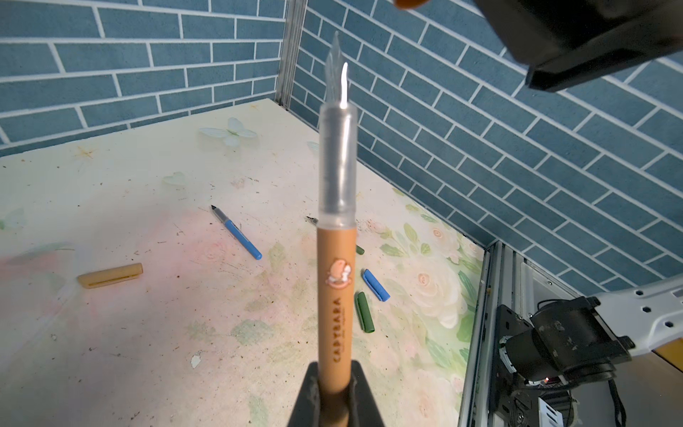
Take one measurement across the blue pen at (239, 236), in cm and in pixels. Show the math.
Real size ≈ 12.3 cm
Edge pixels: (211, 205), (260, 259)
Size in pixels = √((260 - 211)² + (259 - 205)²) = 73 px
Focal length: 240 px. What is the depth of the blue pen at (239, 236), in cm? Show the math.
Depth = focal length × real size / size in pixels = 240 × 12.3 / 73 = 40.4 cm
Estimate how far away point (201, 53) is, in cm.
48.6
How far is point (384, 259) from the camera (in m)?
0.45
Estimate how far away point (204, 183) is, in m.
0.43
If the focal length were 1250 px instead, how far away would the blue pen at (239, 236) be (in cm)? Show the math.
Depth = focal length × real size / size in pixels = 1250 × 12.3 / 73 = 210.6 cm
